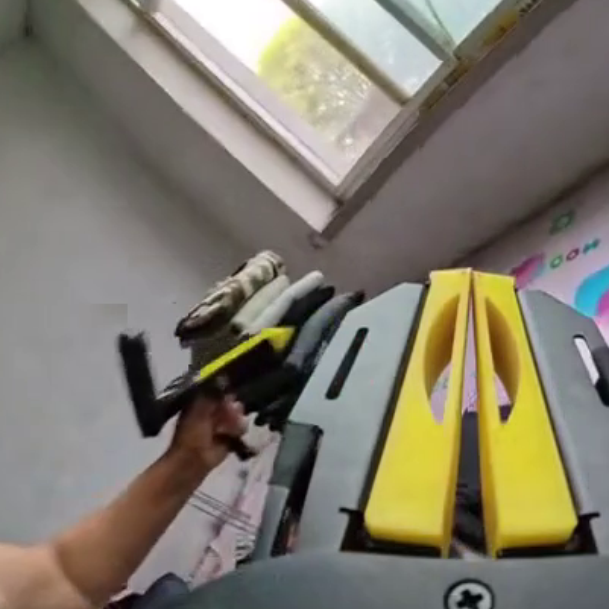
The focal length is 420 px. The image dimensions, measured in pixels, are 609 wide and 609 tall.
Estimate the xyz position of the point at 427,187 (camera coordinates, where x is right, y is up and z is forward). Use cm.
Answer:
(40.1, 39.7, 136.2)

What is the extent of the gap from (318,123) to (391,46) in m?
0.523

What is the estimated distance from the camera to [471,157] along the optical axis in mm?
1188

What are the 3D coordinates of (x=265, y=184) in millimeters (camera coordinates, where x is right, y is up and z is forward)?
(-175, 474, 1724)

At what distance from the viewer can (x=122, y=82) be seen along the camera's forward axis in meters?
1.752

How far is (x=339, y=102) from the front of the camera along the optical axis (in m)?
1.675

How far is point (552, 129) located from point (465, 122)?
0.262m

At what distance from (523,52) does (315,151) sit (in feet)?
3.589

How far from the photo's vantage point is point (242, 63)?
182.1cm

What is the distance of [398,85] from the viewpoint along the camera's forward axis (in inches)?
57.12

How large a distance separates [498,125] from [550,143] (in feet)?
0.536

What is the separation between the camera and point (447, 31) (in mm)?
1181

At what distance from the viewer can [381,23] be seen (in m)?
1.332

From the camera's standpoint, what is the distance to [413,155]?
1299mm

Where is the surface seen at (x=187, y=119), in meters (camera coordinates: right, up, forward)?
(-0.522, 0.729, 1.692)

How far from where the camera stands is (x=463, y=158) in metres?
1.207
